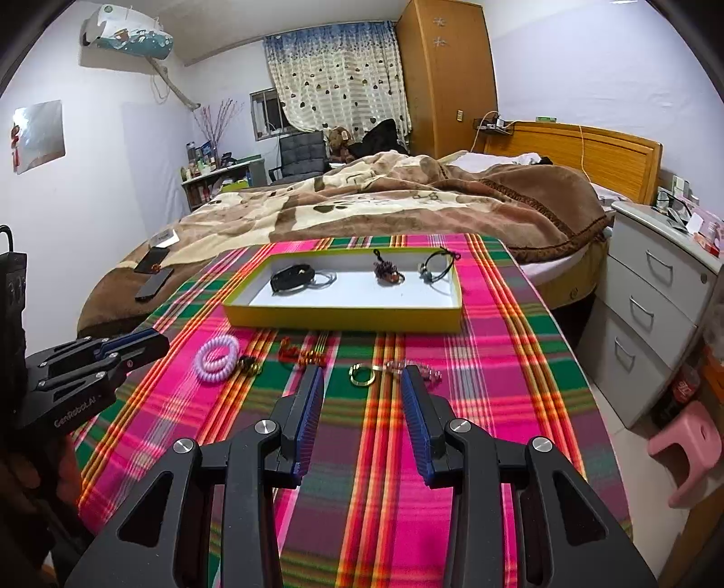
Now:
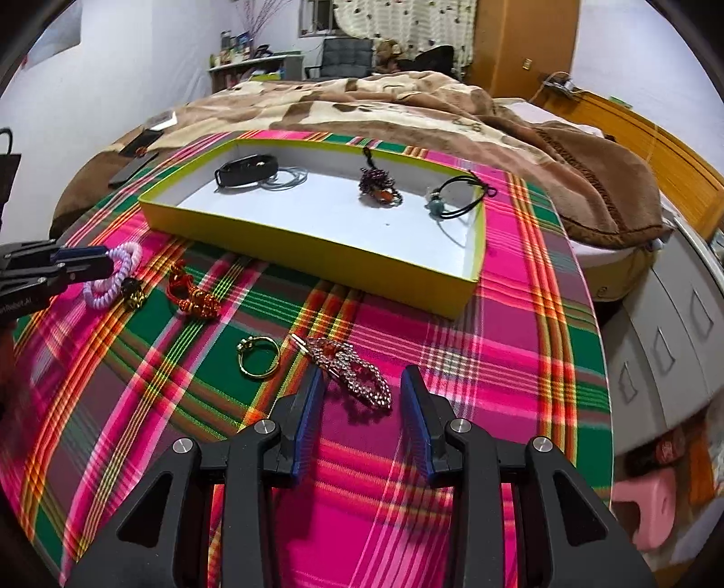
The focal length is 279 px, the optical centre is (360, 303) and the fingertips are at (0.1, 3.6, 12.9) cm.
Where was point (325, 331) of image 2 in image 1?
[391, 357]
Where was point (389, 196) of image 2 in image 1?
[396, 277]
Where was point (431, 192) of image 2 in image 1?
[420, 267]
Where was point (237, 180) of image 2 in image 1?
[286, 285]
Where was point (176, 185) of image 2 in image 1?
[242, 293]
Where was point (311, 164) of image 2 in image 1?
[334, 266]
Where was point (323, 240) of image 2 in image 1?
[367, 308]
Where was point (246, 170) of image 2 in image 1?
[289, 277]
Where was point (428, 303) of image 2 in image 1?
[439, 327]
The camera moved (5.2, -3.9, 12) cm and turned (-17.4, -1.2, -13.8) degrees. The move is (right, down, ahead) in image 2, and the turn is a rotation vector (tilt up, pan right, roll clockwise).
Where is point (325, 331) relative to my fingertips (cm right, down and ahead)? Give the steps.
Match in image 1: (391, 357)
Lens distortion: small
Corrected for the turn = (391, 357) rotated by (17.4, 1.2, 13.8) degrees = (393, 279)
Disparity in x = 393 − 325 = 68 px
Pixels from centre = 393 − 360 = 33 px
Depth = (focal length × move right − pixels from centre × move ahead) / disparity = (279 × 5.2 − 33 × 12) / 68 = (1450.8 − 396) / 68 = 1054.8 / 68 = 15.5 cm
Right of the camera = (x − centre x) × depth / focal length = (325 − 360) × 15.5 / 279 = -1.9 cm
Down from the camera = (y − centre y) × depth / focal length = (331 − 303) × 15.5 / 279 = 1.6 cm
Offset = (right, down, depth) − fingertips = (-1.9, 1.6, 15.5) − (0.1, 3.6, 12.9) = (-2.0, -2.0, 2.6) cm
Between the fingers? no
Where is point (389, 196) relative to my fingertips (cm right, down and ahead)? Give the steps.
Match in image 1: (396, 277)
Lens distortion: small
Corrected for the turn = (396, 277) rotated by (17.4, 1.2, 13.8) degrees = (421, 198)
Disparity in x = 421 − 389 = 32 px
Pixels from centre = 421 − 360 = 61 px
Depth = (focal length × move right − pixels from centre × move ahead) / disparity = (279 × 5.2 − 61 × 12) / 32 = (1450.8 − 732) / 32 = 718.8 / 32 = 22.5 cm
Right of the camera ≈ 2.5 cm
Down from the camera ≈ -9.1 cm
Offset = (right, down, depth) − fingertips = (2.5, -9.1, 22.5) − (0.1, 3.6, 12.9) = (2.4, -12.7, 9.6) cm
Between the fingers? no
